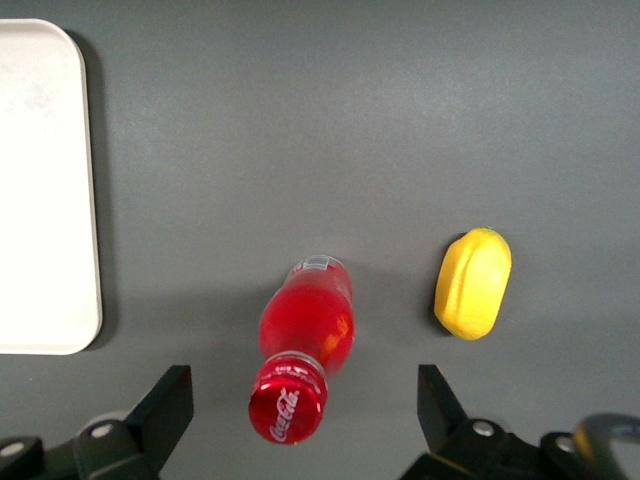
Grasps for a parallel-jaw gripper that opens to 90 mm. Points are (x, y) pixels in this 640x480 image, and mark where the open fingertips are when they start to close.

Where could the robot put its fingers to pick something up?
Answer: [[240, 343], [354, 371]]

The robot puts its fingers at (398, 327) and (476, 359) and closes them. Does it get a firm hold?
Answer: No

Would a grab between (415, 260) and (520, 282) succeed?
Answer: Yes

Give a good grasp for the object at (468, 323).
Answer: [[414, 271], [517, 288]]

